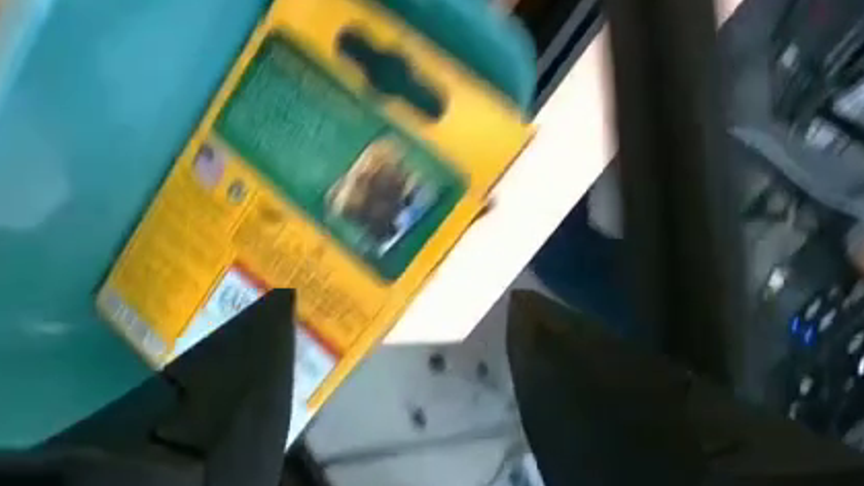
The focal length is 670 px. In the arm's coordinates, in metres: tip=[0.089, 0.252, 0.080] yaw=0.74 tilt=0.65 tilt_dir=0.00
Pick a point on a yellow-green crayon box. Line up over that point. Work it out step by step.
Yellow-green crayon box: pixel (342, 163)
Going straight down, the gripper lands at: (196, 44)
Offset right in the image ≈ 0.020 m
Offset up in the image ≈ -0.018 m
Image right, in the arm's axes = (cos(yaw), sin(yaw)) = (cos(0.74), sin(0.74)) = (0.738, 0.674)
Image up, in the arm's axes = (-sin(yaw), cos(yaw)) = (-0.674, 0.738)
Move = offset right * image right + offset up * image up = 0.020 * (0.738, 0.674) + (-0.018) * (-0.674, 0.738) = (0.027, 0.000) m
Target = tip + move = (0.089, 0.252) + (0.027, 0.000) = (0.116, 0.252) m
Distance to move = sqrt(0.027^2 + 0.000^2) = 0.027 m
Lined up before the move (within 0.02 m)? 0.027 >= 0.02, so no
